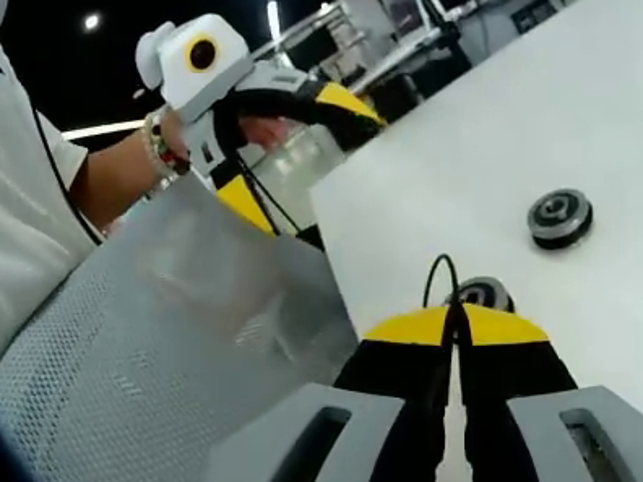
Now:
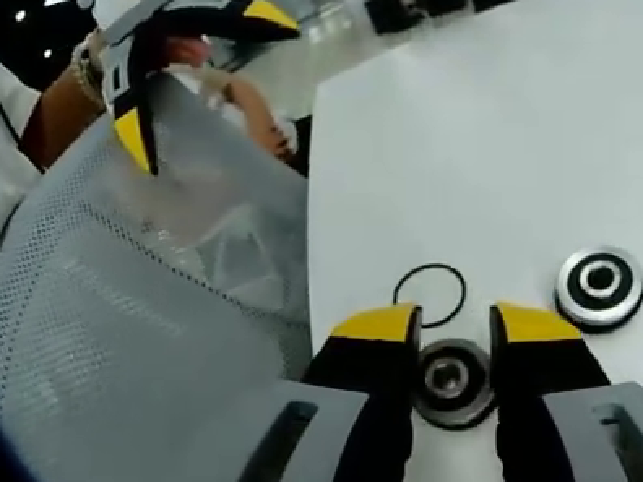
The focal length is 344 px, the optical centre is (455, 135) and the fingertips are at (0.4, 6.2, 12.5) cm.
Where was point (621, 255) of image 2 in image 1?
[569, 192]
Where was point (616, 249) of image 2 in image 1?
[565, 189]
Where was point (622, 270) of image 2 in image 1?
[571, 198]
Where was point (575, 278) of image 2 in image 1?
[538, 214]
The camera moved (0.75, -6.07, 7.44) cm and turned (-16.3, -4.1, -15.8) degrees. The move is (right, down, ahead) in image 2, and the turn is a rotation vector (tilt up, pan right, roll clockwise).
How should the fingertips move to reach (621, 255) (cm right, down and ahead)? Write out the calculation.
Same point in image 1: (569, 192)
Lens distortion: too large to triangulate
Estimated depth ≈ 14.2 cm
Right of the camera ≈ 7.8 cm
Down from the camera ≈ 5.7 cm
From the fingertips = (right, down, depth) - fingertips = (7.8, 5.7, 14.2) - (0.4, 6.2, 12.5) = (7.4, -0.5, 1.7) cm
Between the fingers? no
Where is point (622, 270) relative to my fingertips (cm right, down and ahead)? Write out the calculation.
Same point in image 1: (571, 198)
Lens distortion: too large to triangulate
Estimated depth ≈ 13.5 cm
Right of the camera ≈ 7.6 cm
Down from the camera ≈ 6.1 cm
From the fingertips = (right, down, depth) - fingertips = (7.6, 6.1, 13.5) - (0.4, 6.2, 12.5) = (7.2, -0.1, 1.0) cm
Between the fingers? no
